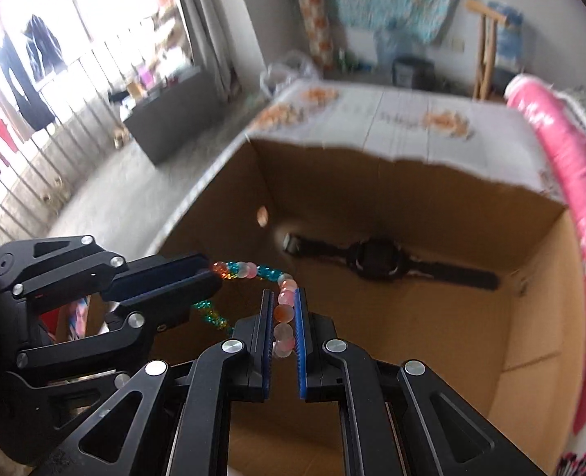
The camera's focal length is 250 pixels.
At which pixel can you see a black watch, and how far away, in inches? If it isn't there, say "None".
<379, 260>, 9.0 in
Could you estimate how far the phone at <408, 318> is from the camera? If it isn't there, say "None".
None
